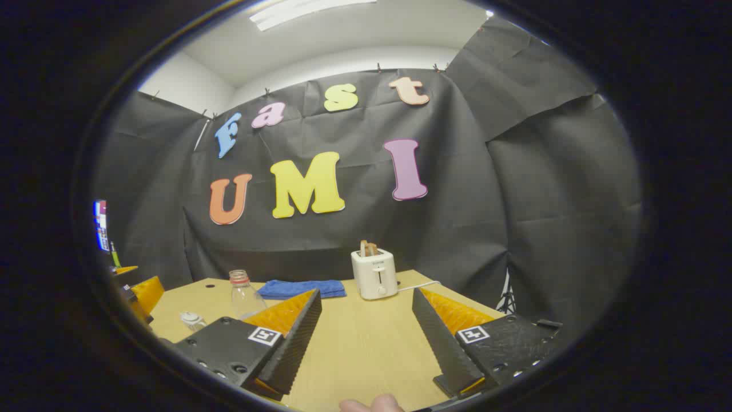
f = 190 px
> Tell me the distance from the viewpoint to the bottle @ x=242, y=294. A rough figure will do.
195mm
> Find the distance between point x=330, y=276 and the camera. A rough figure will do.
786mm
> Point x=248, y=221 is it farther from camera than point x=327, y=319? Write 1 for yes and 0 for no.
1
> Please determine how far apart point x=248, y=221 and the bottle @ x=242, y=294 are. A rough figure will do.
764mm
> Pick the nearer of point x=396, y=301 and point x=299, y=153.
point x=396, y=301
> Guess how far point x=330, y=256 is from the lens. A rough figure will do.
785mm
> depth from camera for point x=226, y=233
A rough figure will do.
800mm
